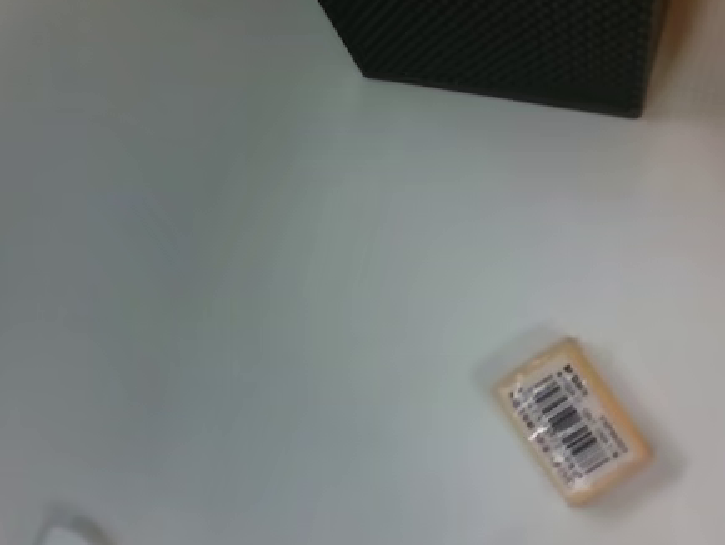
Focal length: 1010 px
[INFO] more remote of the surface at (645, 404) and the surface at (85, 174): the surface at (85, 174)
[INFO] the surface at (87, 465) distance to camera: 262 mm
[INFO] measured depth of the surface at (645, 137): 247 mm
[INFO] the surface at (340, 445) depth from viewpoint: 249 mm
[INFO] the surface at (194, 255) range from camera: 267 mm
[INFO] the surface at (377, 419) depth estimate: 248 mm
